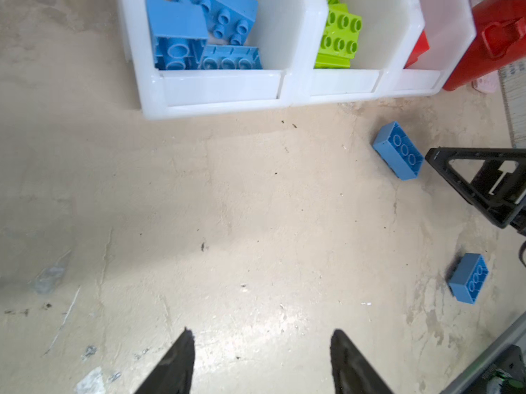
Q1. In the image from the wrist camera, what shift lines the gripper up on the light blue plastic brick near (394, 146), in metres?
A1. right: 0.160, then up: 0.020

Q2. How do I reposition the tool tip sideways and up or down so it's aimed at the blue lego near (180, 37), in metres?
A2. left: 0.044, then up: 0.107

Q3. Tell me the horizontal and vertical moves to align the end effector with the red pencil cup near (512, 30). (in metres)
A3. right: 0.310, then up: 0.136

